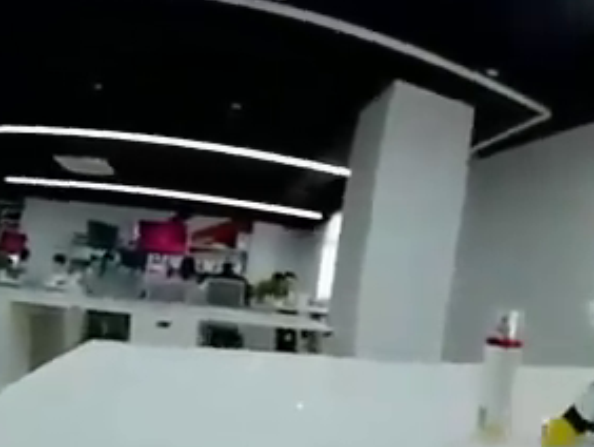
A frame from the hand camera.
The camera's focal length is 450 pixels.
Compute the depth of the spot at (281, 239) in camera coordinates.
I'd estimate 568.4 centimeters.
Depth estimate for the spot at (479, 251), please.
Roughly 381.2 centimeters from the viewpoint.
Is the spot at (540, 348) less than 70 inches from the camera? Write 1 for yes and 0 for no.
0
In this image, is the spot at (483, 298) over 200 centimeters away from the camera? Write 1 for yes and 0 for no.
1
